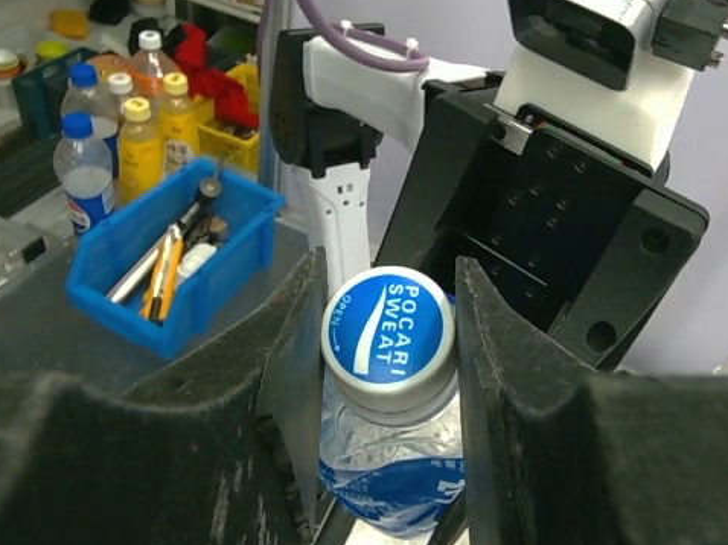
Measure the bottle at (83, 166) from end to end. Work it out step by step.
Physical span ≈ 13.7 cm
Edge pixels: (66, 114), (102, 220)
Span in pixels = √((102 − 66)² + (220 − 114)²) = 112 px
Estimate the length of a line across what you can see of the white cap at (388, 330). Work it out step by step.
Physical span ≈ 3.3 cm
Edge pixels: (386, 266), (391, 423)
Span in pixels = √((391 − 386)² + (423 − 266)²) = 157 px
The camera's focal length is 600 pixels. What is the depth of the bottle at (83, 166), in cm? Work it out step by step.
Distance from the camera = focal length × physical span / span in pixels = 600 × 13.7 / 112 = 73.4 cm
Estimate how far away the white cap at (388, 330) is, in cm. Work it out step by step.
Distance from the camera = focal length × physical span / span in pixels = 600 × 3.3 / 157 = 12.6 cm
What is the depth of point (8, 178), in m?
2.03
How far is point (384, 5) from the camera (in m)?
0.73
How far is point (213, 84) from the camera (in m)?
2.20
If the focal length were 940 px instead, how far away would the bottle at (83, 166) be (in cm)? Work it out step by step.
Distance from the camera = focal length × physical span / span in pixels = 940 × 13.7 / 112 = 115.0 cm
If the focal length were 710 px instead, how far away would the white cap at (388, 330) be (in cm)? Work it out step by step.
Distance from the camera = focal length × physical span / span in pixels = 710 × 3.3 / 157 = 14.9 cm
